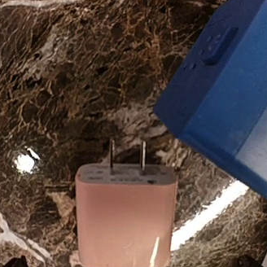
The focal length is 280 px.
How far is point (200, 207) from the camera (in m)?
0.137
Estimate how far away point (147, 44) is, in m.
0.121
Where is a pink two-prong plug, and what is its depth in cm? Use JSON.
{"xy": [125, 215], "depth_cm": 10.7}
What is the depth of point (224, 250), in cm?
14.3
